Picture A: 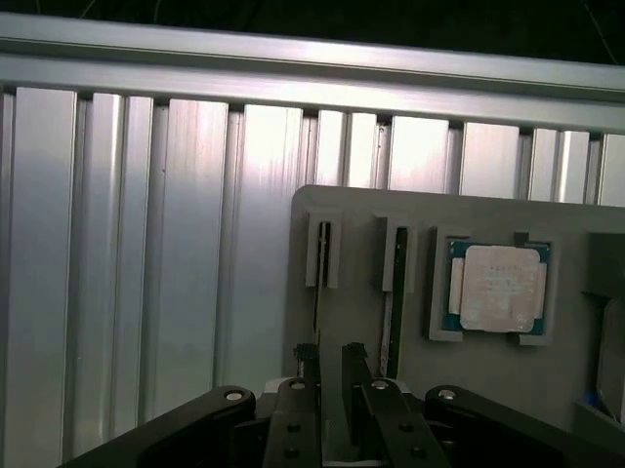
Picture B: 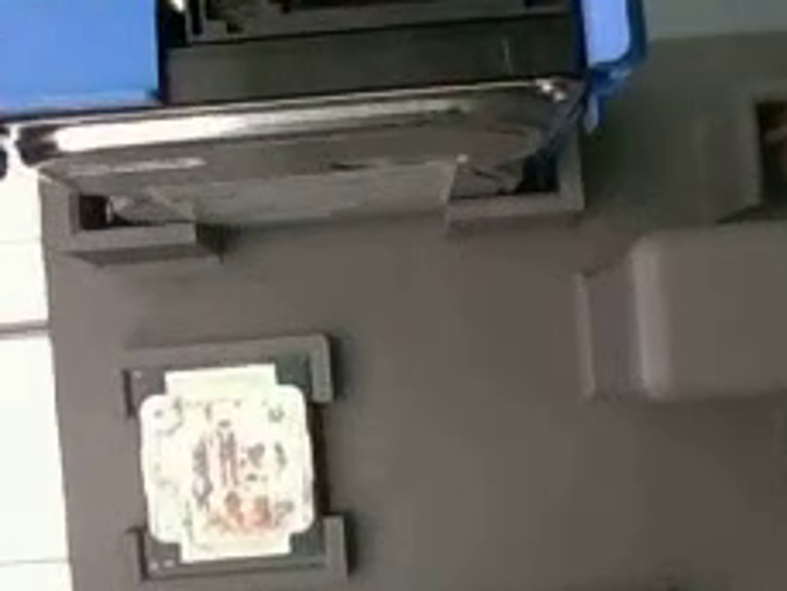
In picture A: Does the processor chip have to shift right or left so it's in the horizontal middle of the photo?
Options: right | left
left
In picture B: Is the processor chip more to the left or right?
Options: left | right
left
